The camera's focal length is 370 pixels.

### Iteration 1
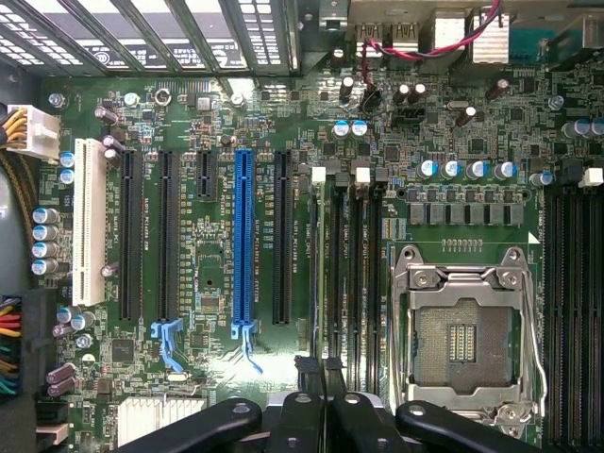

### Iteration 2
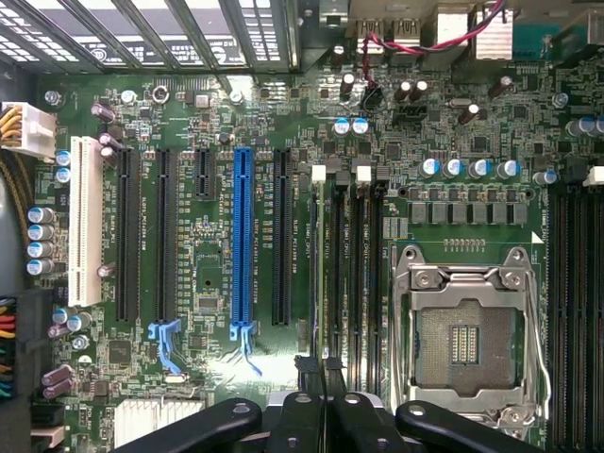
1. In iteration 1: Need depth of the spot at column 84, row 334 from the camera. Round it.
Approximately 20 centimeters
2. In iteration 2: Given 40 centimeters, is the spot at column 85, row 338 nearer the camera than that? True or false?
True
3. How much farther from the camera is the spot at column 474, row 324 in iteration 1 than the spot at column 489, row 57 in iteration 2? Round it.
3 centimeters
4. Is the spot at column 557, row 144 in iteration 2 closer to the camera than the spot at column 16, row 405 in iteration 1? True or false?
False
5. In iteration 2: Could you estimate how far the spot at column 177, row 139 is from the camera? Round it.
Approximately 20 centimeters
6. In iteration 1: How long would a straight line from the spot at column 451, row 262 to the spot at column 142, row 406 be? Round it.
Approximately 18 centimeters
